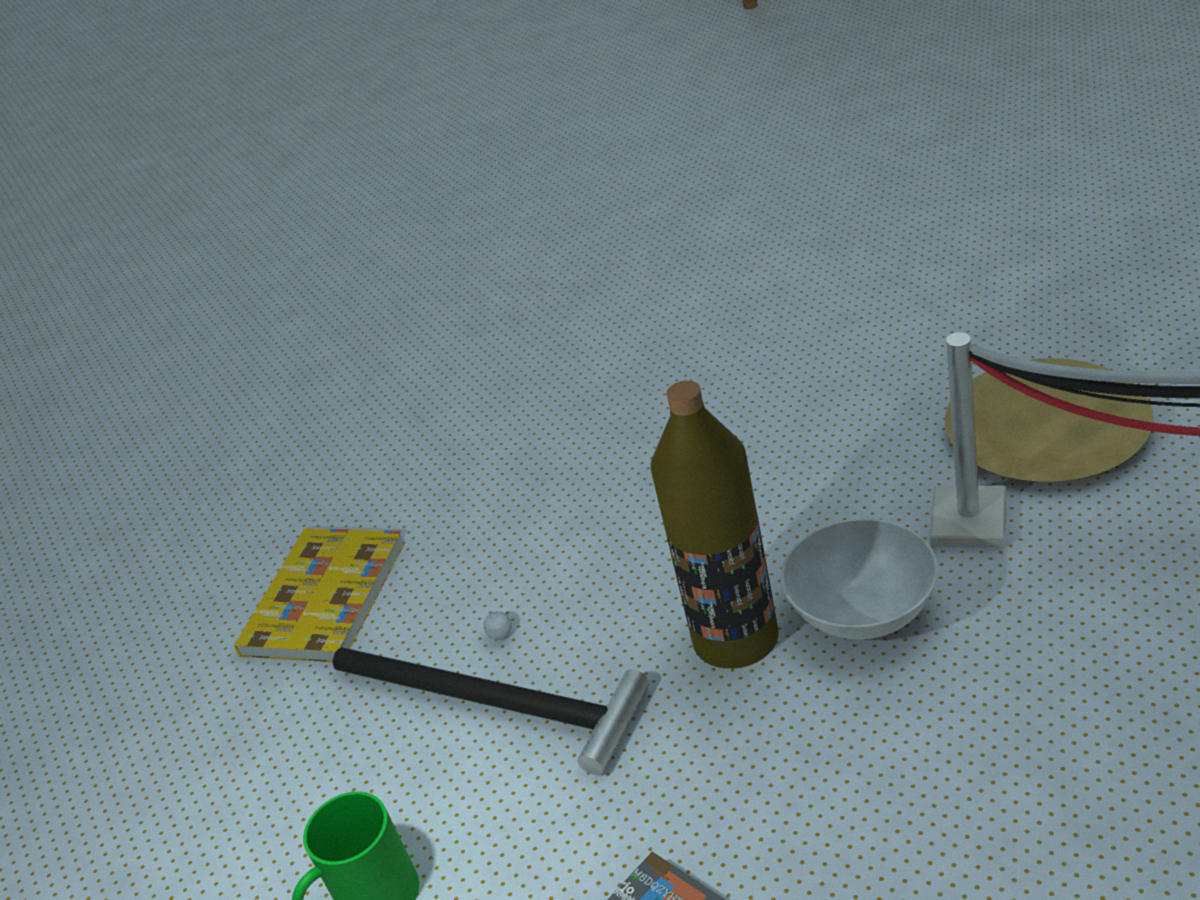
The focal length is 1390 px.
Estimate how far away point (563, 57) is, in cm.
267.4
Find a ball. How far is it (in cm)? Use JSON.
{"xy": [497, 625], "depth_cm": 144.7}
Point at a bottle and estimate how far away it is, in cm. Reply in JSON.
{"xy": [713, 534], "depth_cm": 125.7}
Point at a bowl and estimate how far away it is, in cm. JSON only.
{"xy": [859, 577], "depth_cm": 142.0}
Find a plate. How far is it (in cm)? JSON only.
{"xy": [1048, 431], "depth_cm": 153.7}
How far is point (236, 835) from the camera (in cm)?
133.2
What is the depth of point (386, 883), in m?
1.192
